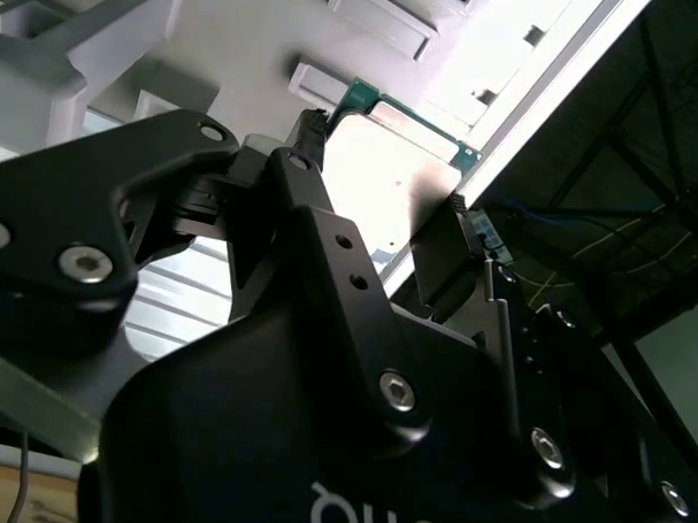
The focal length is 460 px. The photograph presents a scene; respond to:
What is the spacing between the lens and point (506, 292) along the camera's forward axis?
0.117m

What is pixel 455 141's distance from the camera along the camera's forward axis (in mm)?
140

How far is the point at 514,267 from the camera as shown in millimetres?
1457

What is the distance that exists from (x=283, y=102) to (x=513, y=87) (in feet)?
0.447

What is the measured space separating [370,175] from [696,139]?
54.59 inches

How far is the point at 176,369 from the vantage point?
0.062m

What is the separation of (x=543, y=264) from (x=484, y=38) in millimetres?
1309

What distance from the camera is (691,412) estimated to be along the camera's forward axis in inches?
42.09

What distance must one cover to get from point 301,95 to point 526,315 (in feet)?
0.626

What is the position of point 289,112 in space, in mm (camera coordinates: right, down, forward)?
(-36, -89, 272)

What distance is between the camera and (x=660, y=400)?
1087 mm

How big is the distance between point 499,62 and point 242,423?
0.857 ft

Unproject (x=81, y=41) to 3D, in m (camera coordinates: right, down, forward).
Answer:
(-0.085, -0.070, 0.143)

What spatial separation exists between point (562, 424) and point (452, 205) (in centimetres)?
8.3

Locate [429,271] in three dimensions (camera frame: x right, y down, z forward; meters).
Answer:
(0.026, 0.003, 0.151)

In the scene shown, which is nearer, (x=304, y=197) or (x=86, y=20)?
(x=304, y=197)

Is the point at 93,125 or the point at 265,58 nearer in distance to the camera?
the point at 265,58

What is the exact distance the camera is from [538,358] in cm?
9.6

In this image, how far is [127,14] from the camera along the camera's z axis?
0.562ft

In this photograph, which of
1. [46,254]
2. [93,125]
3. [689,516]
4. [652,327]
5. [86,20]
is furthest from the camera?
[652,327]

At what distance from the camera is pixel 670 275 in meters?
1.461

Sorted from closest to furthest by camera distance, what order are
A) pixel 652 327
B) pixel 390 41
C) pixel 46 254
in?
pixel 46 254, pixel 390 41, pixel 652 327

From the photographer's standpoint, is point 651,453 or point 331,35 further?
point 331,35
